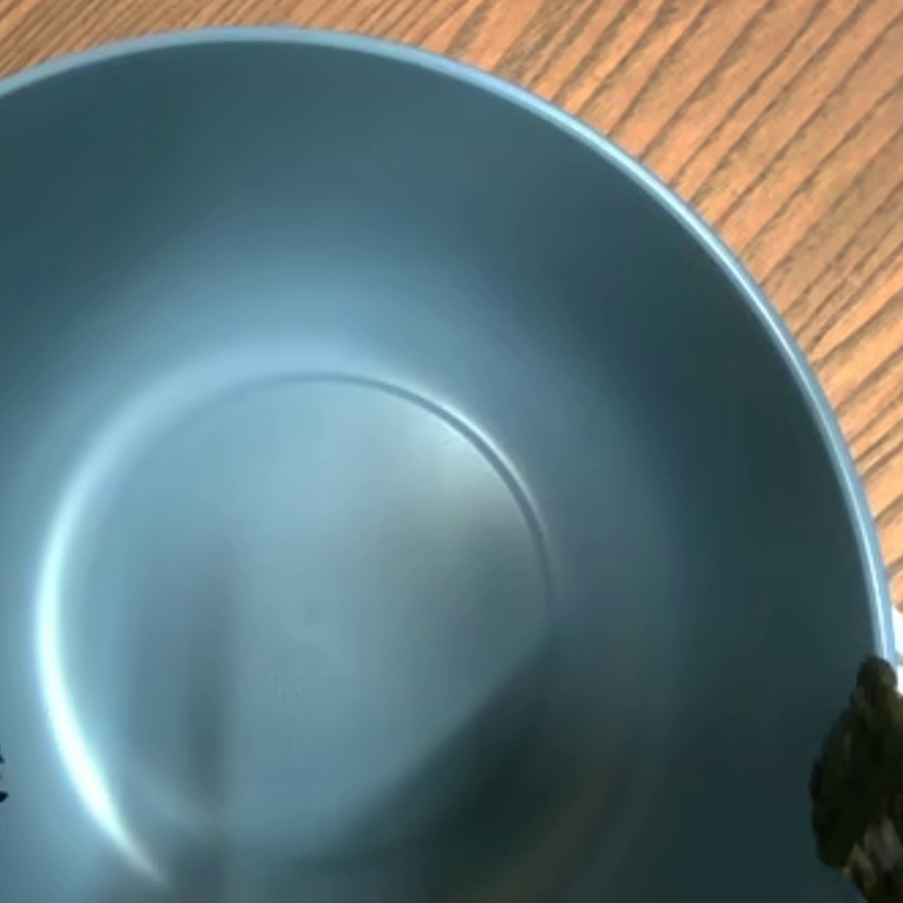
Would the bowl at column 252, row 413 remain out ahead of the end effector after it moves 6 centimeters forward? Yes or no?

yes

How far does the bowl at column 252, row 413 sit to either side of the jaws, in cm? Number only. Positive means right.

-3.4

